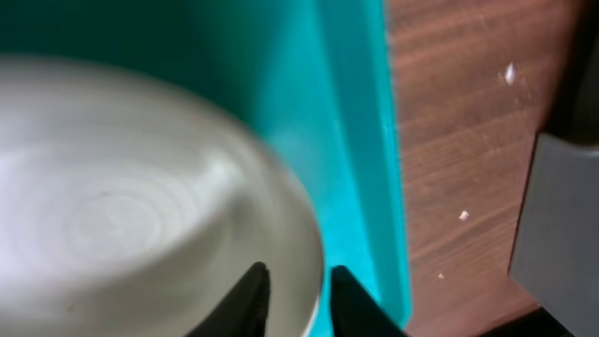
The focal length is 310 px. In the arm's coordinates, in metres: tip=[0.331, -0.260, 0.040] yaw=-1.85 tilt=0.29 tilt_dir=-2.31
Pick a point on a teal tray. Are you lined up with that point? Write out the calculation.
Teal tray: pixel (282, 59)
Spot straight below the gripper: (278, 212)
Gap right in the image ≈ 0.005 m
Gap up in the image ≈ 0.055 m
Image right, in the arm's axes = (cos(yaw), sin(yaw)) = (cos(-1.85), sin(-1.85)) = (-0.276, -0.961)
Image up, in the arm's axes = (-sin(yaw), cos(yaw)) = (0.961, -0.276)
Move = gap right × image right + gap up × image up = 0.005 × (-0.276, -0.961) + 0.055 × (0.961, -0.276) = (0.051, -0.020) m
Target = tip + move = (0.331, -0.260) + (0.051, -0.020) = (0.382, -0.280) m
Length of the move = √(0.051² + (-0.020)²) = 0.055 m
Lined up (within 0.02 m)? 0.055 ≥ 0.02, so no
